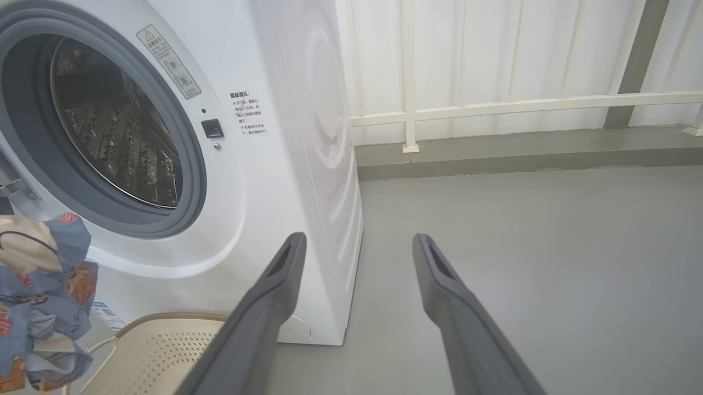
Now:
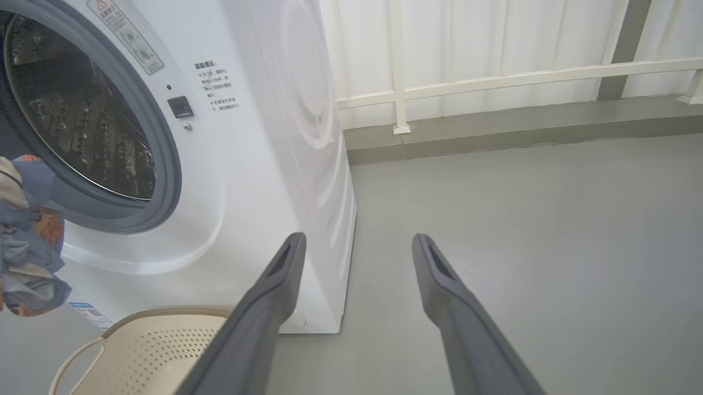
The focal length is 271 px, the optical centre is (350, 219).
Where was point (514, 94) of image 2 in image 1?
[522, 119]
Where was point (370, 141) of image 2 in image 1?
[379, 159]
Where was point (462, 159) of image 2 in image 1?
[469, 180]
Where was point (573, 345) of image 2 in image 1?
[571, 369]
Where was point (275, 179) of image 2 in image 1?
[293, 196]
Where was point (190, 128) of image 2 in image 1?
[219, 147]
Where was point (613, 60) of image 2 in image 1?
[619, 91]
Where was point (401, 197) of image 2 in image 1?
[407, 214]
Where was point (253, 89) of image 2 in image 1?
[280, 116]
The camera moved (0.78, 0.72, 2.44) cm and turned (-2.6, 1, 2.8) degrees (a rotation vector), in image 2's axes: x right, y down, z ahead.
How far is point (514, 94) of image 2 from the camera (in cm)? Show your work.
Match in image 1: (522, 119)
Lens distortion: small
With the camera's turn undone = (522, 119) rotated by (2.6, -1, -2.8) degrees = (513, 98)
Shift in y = 98 - 94 = 4 px, too small to triangulate
Estimated depth ≈ 116.0 cm
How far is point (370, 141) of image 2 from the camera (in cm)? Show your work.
Match in image 1: (379, 159)
Lens distortion: small
With the camera's turn undone = (379, 159) rotated by (2.6, -1, -2.8) degrees = (371, 145)
Shift in y = 145 - 141 = 4 px, too small to triangulate
Estimated depth ≈ 115.3 cm
